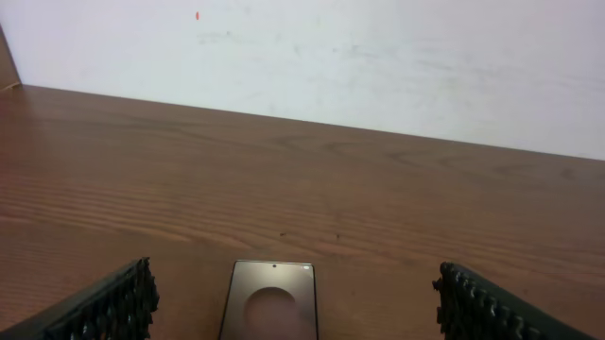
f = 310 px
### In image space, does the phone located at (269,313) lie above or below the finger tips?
Below

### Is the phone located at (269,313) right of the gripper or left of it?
Left

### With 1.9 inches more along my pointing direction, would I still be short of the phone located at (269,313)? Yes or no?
Yes

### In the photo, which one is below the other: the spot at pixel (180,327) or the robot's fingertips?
The spot at pixel (180,327)

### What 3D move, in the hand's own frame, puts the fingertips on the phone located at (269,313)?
Left: 1.1 inches, down: 5.9 inches, forward: 4.3 inches

